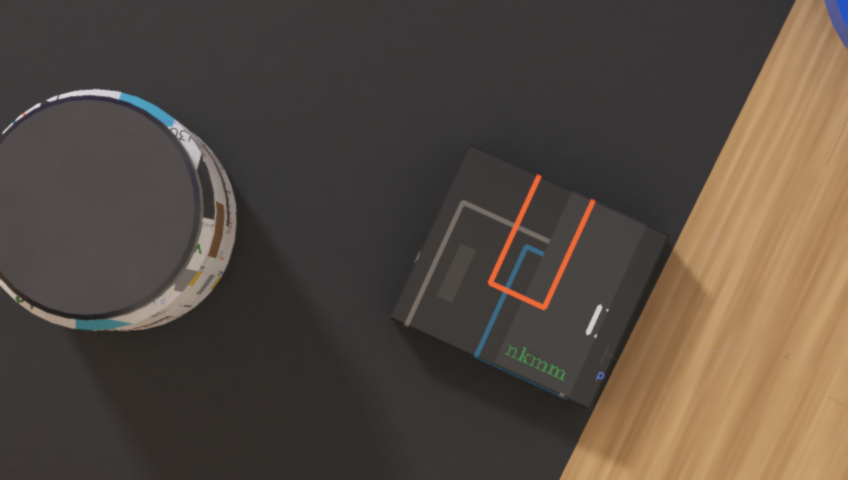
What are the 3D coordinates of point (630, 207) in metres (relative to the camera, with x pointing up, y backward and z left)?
(0.013, -1.084, -0.083)

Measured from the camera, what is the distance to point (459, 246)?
1.06 meters

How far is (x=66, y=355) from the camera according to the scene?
108.5 centimetres

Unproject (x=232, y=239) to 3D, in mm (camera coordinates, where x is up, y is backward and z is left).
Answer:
(0, -1066, 76)

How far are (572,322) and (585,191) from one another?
6.0 centimetres

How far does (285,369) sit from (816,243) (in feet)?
0.72

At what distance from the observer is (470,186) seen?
1056 millimetres

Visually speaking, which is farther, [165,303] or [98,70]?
[98,70]

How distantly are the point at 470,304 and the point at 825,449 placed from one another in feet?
0.51

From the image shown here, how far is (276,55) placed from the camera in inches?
42.83

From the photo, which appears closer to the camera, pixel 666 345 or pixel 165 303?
pixel 165 303

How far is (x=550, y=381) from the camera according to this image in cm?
105.3

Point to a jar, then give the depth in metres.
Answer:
(110, 213), 0.962 metres

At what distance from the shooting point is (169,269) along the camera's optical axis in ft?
3.15

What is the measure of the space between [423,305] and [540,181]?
2.63 inches

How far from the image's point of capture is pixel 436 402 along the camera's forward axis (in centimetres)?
108.2

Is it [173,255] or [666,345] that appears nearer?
[173,255]

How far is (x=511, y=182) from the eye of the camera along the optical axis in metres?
1.06
